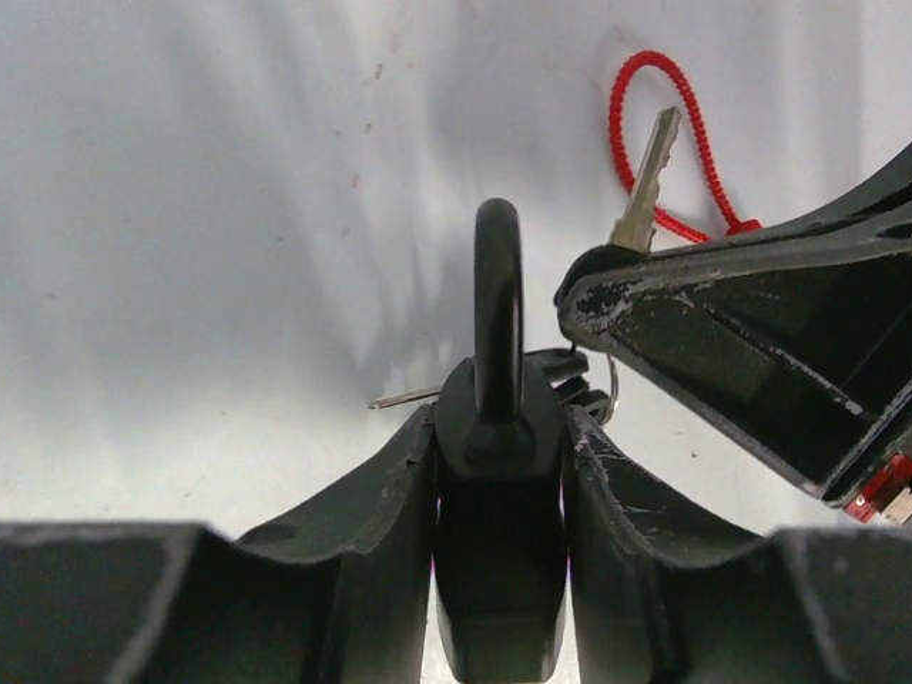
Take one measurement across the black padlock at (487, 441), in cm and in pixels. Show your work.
True size ≈ 2.3 cm
Edges: (438, 441), (563, 441)
Size in pixels = 563 - 438 = 125 px
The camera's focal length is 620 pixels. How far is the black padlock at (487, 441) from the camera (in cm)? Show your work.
Depth = focal length * true size / size in pixels = 620 * 2.3 / 125 = 11.4 cm
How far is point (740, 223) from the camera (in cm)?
30.5
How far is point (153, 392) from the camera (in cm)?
13.2
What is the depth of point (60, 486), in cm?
12.1
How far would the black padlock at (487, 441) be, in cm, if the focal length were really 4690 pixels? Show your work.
Depth = focal length * true size / size in pixels = 4690 * 2.3 / 125 = 86.3 cm
